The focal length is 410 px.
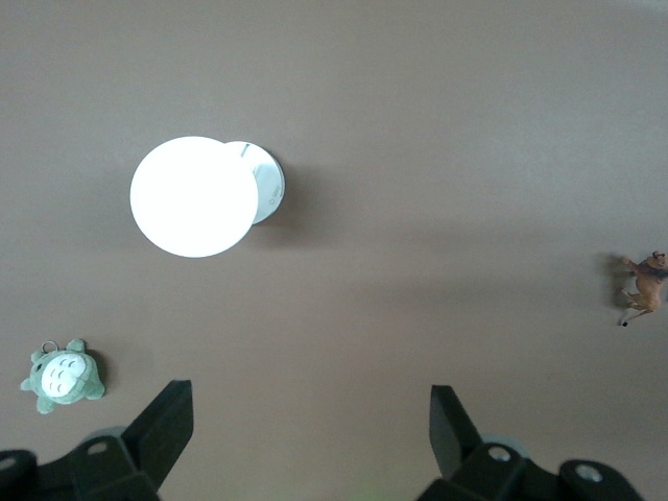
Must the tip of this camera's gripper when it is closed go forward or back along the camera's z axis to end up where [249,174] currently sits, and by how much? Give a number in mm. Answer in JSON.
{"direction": "forward", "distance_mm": 229}

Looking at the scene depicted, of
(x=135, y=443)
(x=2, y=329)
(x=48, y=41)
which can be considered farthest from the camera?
(x=2, y=329)

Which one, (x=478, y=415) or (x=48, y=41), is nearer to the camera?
(x=48, y=41)

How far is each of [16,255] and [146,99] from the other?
0.311 meters

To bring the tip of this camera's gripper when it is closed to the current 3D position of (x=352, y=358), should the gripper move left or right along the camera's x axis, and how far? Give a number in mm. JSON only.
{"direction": "right", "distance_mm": 34}

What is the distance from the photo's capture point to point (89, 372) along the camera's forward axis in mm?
605

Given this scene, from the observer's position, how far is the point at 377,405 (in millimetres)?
660

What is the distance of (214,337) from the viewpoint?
637mm

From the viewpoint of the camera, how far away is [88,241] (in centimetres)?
60.8

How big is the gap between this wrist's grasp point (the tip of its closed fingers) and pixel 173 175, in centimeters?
29.2

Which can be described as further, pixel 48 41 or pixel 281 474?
pixel 281 474

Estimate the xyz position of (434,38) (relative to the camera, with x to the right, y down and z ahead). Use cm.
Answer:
(13.9, -30.9, 57.1)

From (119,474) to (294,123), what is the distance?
1.809 ft

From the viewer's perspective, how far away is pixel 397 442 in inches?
26.43

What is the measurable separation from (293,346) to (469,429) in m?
0.541

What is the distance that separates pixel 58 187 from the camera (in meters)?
0.594

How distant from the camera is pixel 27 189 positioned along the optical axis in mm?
593

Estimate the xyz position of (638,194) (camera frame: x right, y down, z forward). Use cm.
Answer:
(46.1, -9.2, 61.4)

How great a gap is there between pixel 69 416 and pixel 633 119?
99.5 centimetres

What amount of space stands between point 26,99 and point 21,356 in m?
0.392

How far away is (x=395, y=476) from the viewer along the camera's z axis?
0.681 meters

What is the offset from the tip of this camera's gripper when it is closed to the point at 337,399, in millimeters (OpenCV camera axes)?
(11, 172, 493)

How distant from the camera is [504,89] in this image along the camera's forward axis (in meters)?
0.585

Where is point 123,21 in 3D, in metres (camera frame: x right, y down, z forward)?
(-0.298, -0.326, 0.559)

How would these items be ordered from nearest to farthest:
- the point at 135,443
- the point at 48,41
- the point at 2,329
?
the point at 135,443 < the point at 48,41 < the point at 2,329

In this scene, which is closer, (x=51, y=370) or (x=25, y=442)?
(x=51, y=370)

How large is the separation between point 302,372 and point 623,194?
56.9 centimetres
